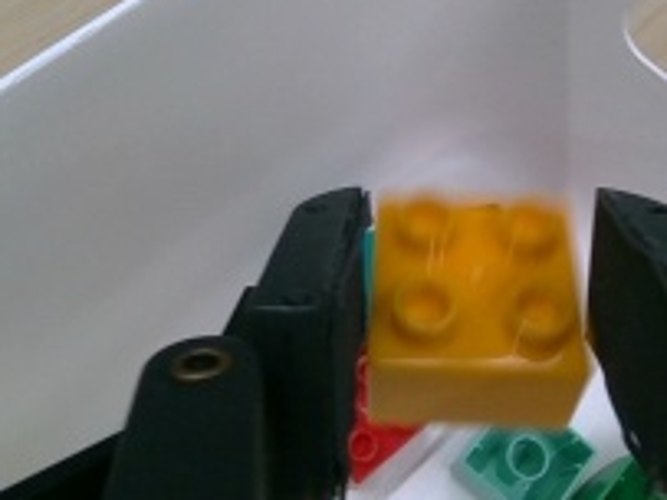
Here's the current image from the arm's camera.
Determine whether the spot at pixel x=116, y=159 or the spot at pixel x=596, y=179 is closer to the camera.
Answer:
the spot at pixel x=116, y=159
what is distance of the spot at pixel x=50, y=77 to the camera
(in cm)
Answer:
12.2 cm
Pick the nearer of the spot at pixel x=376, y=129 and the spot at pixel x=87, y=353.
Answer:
the spot at pixel x=87, y=353
